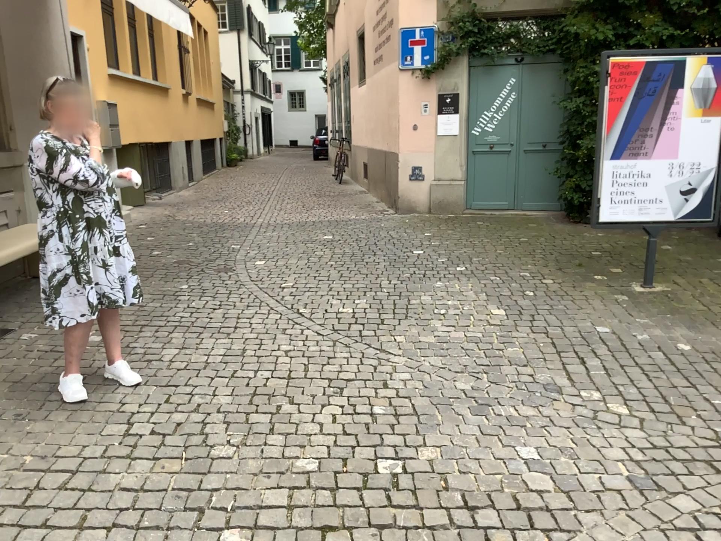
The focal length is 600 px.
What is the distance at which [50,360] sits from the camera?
359cm

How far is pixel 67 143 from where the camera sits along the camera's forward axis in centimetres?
282

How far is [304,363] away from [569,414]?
1.54 metres

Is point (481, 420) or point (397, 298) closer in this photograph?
point (481, 420)

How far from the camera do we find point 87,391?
3.16 meters

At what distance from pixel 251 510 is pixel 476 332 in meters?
2.38

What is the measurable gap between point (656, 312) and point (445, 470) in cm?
294

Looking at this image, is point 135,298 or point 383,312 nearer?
point 135,298

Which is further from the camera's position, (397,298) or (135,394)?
(397,298)

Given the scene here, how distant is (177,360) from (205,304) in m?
1.16

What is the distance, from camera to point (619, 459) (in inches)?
106

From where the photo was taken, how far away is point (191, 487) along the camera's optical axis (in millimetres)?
2365

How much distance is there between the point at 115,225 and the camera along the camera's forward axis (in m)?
3.04

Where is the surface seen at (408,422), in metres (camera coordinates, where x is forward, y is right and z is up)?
(2.95, 0.27, -0.75)

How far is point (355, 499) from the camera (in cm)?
233

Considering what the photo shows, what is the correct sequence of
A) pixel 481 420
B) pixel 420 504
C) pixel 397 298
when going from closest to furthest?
pixel 420 504 → pixel 481 420 → pixel 397 298

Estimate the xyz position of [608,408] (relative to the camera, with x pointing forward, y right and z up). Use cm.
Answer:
(314, 134, -72)

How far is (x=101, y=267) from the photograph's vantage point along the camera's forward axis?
2975 mm

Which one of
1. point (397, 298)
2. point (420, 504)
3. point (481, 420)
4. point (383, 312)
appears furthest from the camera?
point (397, 298)

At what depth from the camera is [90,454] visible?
2.59m

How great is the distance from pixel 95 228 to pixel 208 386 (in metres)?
1.03

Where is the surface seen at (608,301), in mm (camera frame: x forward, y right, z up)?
(4859, 2065, -250)

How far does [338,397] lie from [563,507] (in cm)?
129
